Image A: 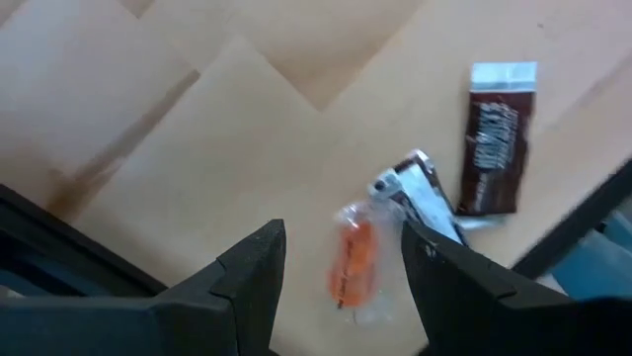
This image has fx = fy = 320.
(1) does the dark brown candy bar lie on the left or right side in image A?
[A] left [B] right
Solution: B
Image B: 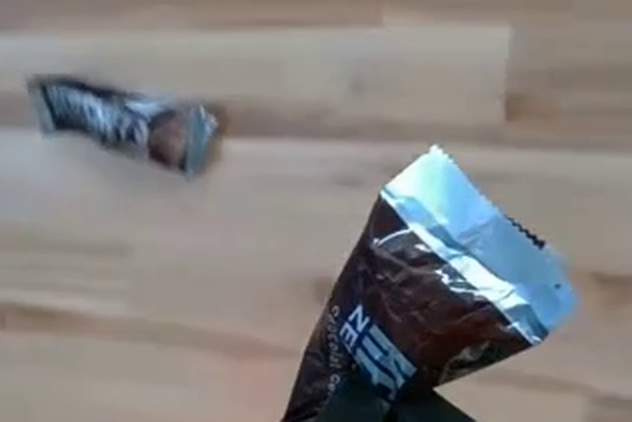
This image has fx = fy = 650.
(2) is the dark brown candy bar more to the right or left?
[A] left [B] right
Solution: A
